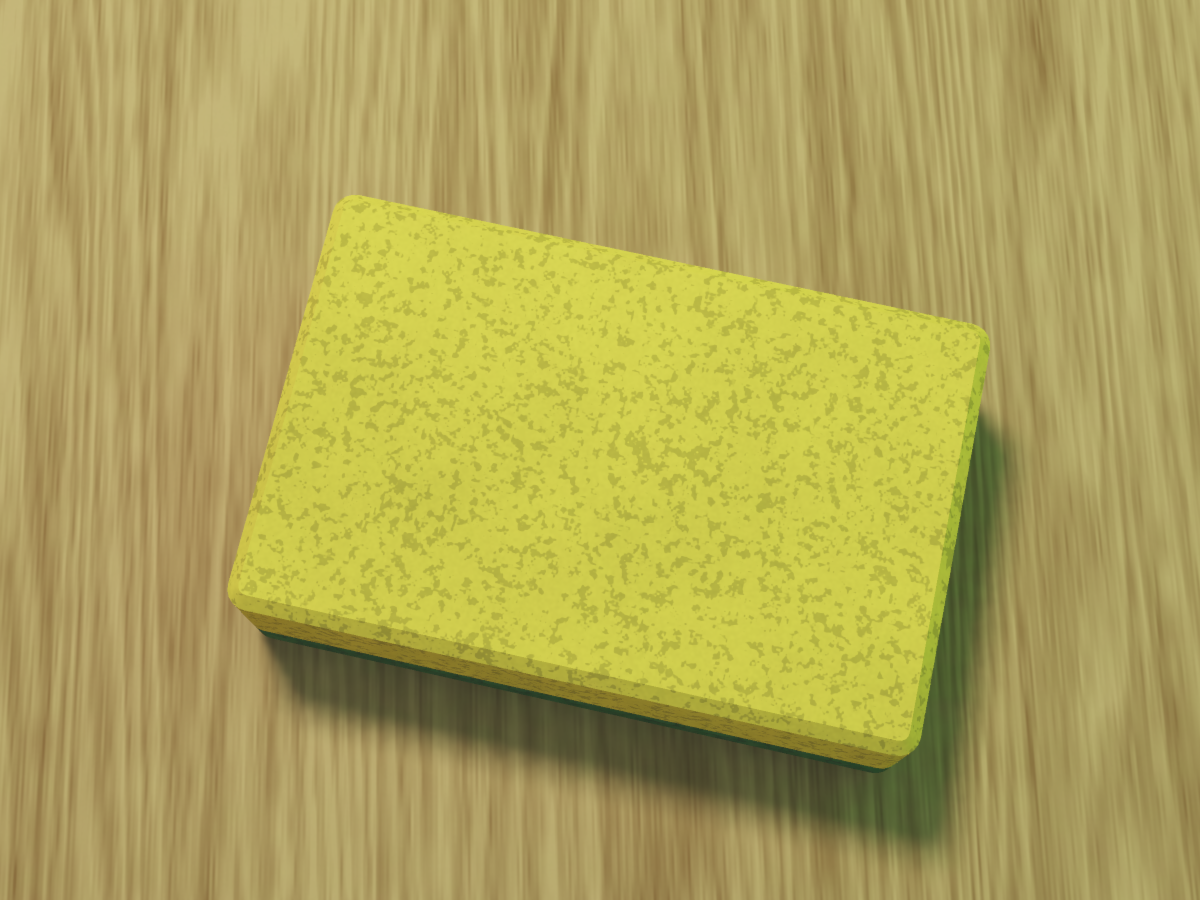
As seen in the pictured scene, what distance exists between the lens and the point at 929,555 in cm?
29.0

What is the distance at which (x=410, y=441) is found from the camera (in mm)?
294

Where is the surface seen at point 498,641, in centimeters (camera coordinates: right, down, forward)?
(-1.5, 2.9, 28.6)

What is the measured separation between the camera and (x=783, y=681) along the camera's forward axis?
28.5 cm

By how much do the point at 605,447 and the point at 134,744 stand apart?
9.2 centimetres

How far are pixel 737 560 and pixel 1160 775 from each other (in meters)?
0.081

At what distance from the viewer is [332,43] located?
34.3 cm

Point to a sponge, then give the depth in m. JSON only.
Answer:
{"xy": [616, 483], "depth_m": 0.293}

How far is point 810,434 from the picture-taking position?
0.295 metres

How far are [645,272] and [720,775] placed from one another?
8.2 centimetres

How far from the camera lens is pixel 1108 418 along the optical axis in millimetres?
324

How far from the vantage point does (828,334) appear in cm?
29.9

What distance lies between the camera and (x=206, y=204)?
1.099 feet

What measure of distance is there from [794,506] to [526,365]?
0.155ft

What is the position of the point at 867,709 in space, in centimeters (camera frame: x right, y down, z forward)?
(4.0, 3.9, 28.3)

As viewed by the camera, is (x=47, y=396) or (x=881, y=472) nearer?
(x=881, y=472)

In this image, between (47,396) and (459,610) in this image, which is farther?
(47,396)
